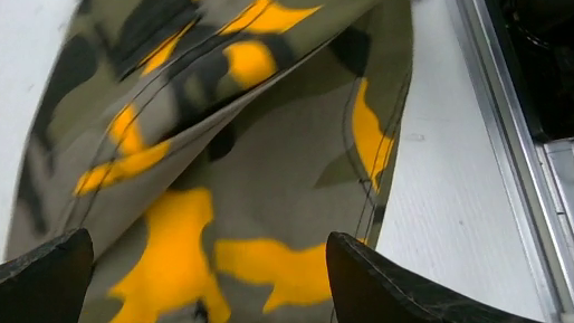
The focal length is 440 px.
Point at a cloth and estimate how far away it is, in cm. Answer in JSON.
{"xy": [217, 122], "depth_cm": 19.0}
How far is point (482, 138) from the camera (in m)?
0.324
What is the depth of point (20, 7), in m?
0.316
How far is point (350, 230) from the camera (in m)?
0.295
